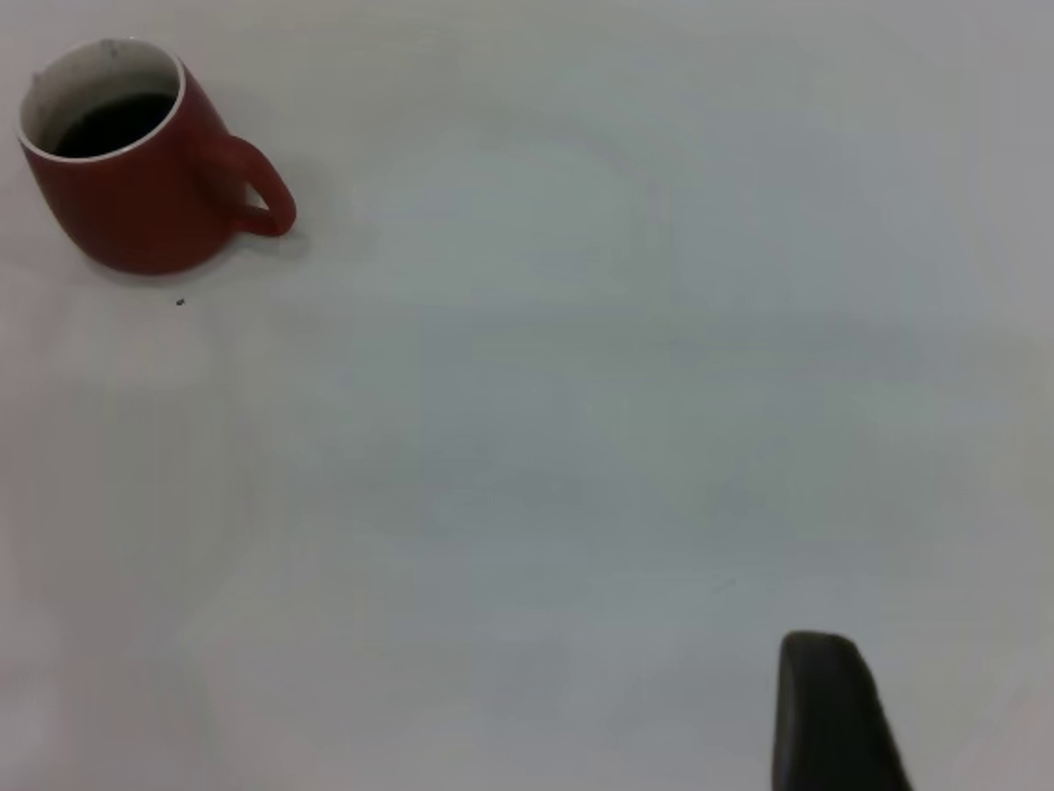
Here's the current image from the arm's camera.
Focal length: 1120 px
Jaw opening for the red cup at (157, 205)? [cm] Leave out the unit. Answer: 9.4
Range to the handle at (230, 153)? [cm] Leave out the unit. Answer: 53.5
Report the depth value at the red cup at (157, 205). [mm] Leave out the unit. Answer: 537
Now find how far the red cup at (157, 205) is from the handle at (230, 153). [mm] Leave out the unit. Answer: 43
